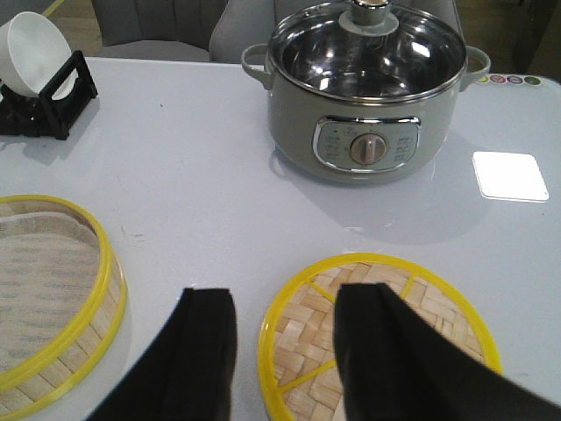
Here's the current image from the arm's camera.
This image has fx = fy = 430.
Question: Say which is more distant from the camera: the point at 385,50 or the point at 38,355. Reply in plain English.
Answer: Looking at the point at 385,50 and the point at 38,355, the one further back is the point at 385,50.

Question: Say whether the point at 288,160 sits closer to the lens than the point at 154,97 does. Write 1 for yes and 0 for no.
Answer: 1

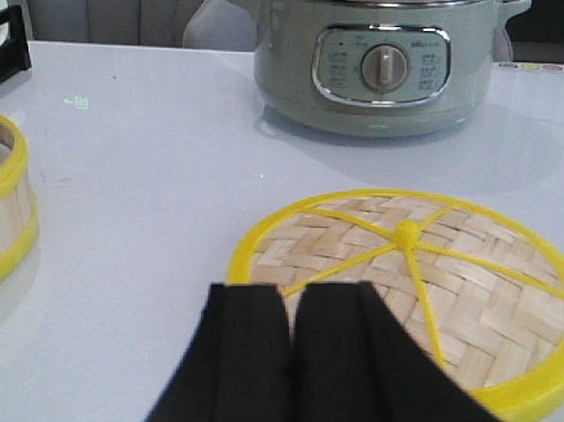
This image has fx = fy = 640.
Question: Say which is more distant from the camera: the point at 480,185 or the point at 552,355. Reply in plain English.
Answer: Looking at the point at 480,185 and the point at 552,355, the one further back is the point at 480,185.

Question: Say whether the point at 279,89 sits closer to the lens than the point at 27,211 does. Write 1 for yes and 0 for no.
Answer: 0

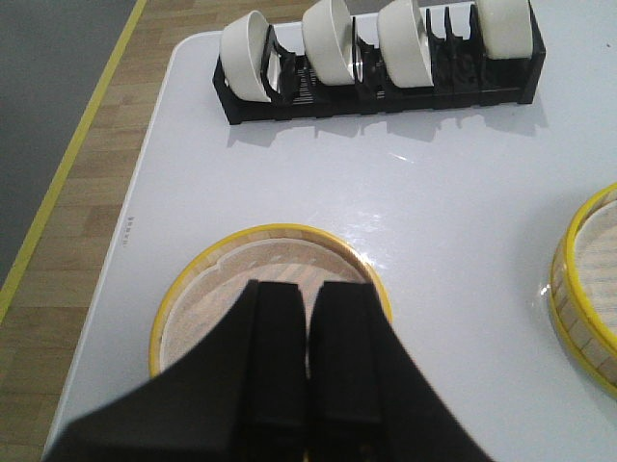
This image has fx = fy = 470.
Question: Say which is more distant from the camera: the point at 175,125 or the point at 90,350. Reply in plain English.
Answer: Looking at the point at 175,125 and the point at 90,350, the one further back is the point at 175,125.

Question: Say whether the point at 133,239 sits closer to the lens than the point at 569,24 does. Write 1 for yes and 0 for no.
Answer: 1

